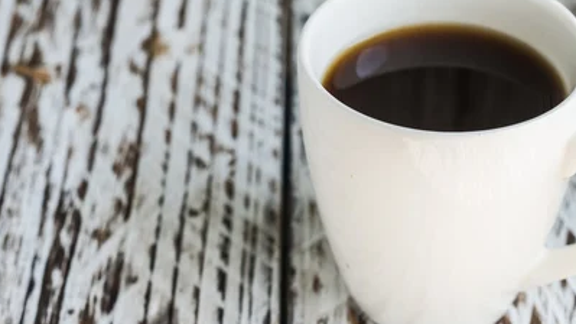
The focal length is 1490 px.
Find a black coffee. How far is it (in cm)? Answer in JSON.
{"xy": [445, 78], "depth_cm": 46.8}
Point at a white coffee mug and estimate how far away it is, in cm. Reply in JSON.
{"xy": [465, 185], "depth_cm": 41.8}
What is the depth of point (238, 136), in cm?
54.9
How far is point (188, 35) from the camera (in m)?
0.597
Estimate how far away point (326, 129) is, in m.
0.428
